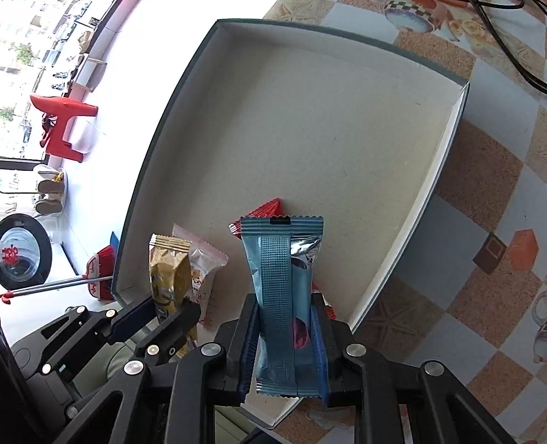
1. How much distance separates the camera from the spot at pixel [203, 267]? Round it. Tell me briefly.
It's roughly 19cm from the lens.
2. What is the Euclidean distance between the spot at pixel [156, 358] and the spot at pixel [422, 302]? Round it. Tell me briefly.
Around 17cm.
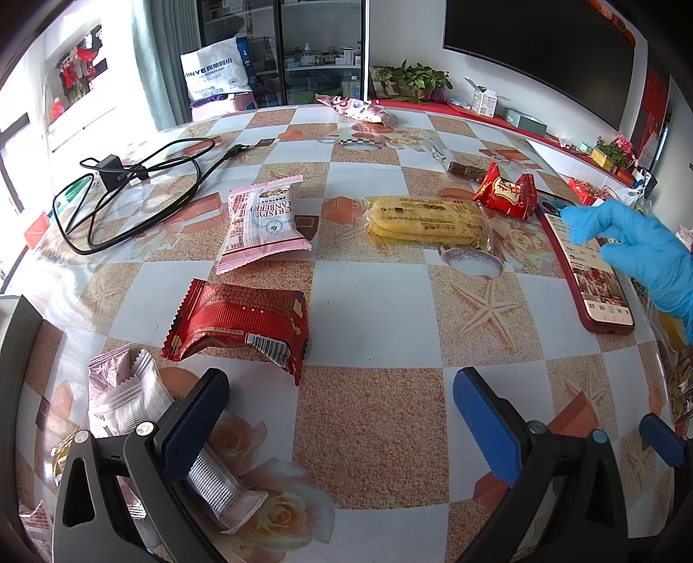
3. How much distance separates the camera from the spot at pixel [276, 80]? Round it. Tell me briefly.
It's roughly 118cm from the lens.
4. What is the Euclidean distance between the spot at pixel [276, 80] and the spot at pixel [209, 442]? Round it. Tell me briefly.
Around 177cm.
